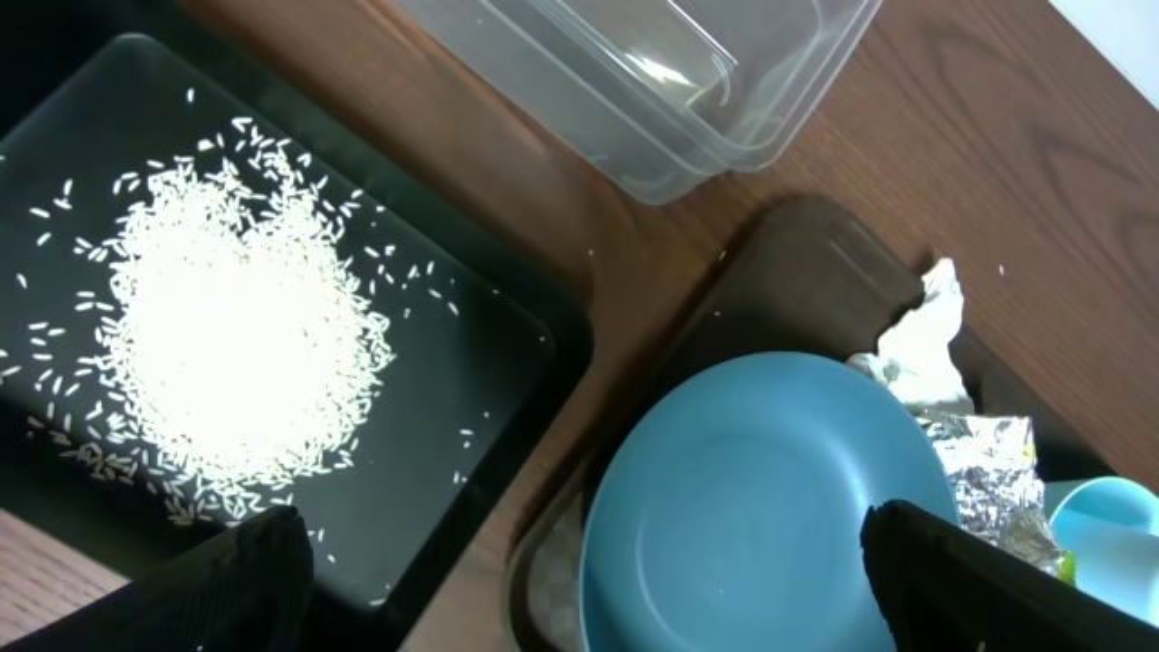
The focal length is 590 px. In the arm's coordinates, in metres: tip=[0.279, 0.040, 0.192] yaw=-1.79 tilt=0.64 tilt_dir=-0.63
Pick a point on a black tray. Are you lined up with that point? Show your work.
Black tray: pixel (493, 361)
Spot straight below the gripper: (464, 446)
Gap right in the image ≈ 0.012 m
Gap up in the image ≈ 0.042 m
Image right, in the arm's axes = (cos(yaw), sin(yaw)) = (cos(-1.79), sin(-1.79)) = (-0.217, -0.976)
Image up, in the arm's axes = (-sin(yaw), cos(yaw)) = (0.976, -0.217)
Move = gap right × image right + gap up × image up = 0.012 × (-0.217, -0.976) + 0.042 × (0.976, -0.217) = (0.038, -0.021) m
New position = tip + move = (0.279, 0.040) + (0.038, -0.021) = (0.317, 0.019) m
Length of the move = √(0.038² + (-0.021)²) = 0.043 m
Lined up (within 0.02 m)? 0.043 ≥ 0.02, so no
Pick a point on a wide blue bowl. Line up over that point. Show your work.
Wide blue bowl: pixel (779, 444)
Spot straight below the gripper: (464, 446)
Gap right in the image ≈ 0.170 m
Gap up in the image ≈ -0.001 m
Image right, in the arm's axes = (cos(yaw), sin(yaw)) = (cos(-1.79), sin(-1.79)) = (-0.217, -0.976)
Image up, in the arm's axes = (-sin(yaw), cos(yaw)) = (0.976, -0.217)
Move = gap right × image right + gap up × image up = 0.170 × (-0.217, -0.976) + (-0.001) × (0.976, -0.217) = (-0.038, -0.166) m
New position = tip + move = (0.279, 0.040) + (-0.038, -0.166) = (0.241, -0.126) m
Length of the move = √((-0.038)² + (-0.166)²) = 0.170 m
Lined up before the move (within 0.02 m)? 0.170 ≥ 0.02, so no
